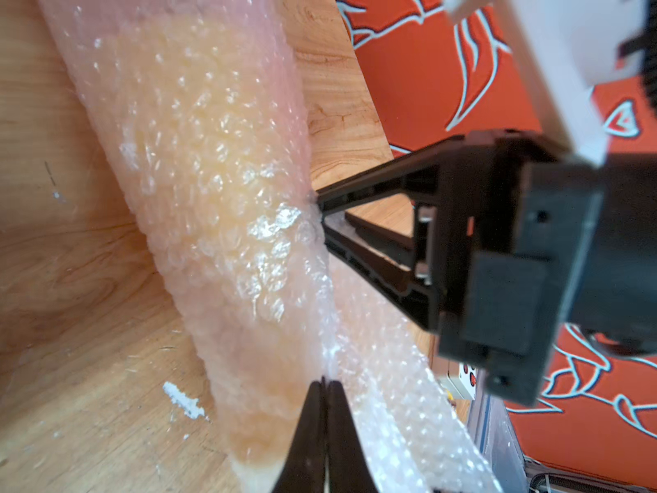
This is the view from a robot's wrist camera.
Prompt: What is the true 3D distance from pixel column 642, row 389 to pixel column 194, row 227? (in cm) Just the number.
Response: 66

Prompt: How far does the camera sit from pixel column 194, row 227? (in cm) Just the number.
Response: 12

Prompt: Nearer to camera: pixel column 22, row 44, or pixel column 642, row 389?
Response: pixel column 22, row 44

Prompt: distance camera pixel column 312, row 461
(in cm) Just the number.
Response: 6

Prompt: What depth does the camera see pixel column 575, row 129 at? (in cm) Just the number.
Response: 8

Prompt: At what distance from the camera does pixel column 35, row 114 appear? (in cm) Just the number.
Response: 12

Prompt: Guess how far pixel column 160, row 58 is from the lens. (in cm) Just the number.
Response: 11

